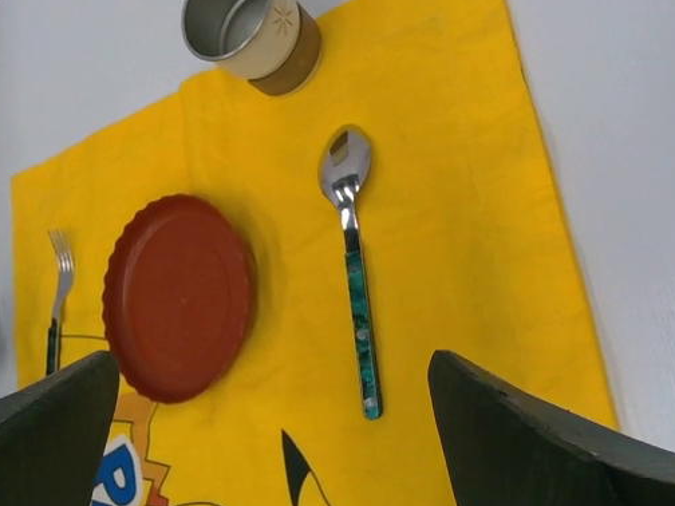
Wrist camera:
**How far ahead along the tool axis is the metal cup @ 239,18 from the TCP?**
13.1 inches.

**Based on this wrist cam shot, is the metal cup @ 239,18 left of where the TCP is now?**
Yes.

**From the TCP, which is closer: the spoon @ 346,163 or the yellow cloth @ 474,277?**
The yellow cloth.

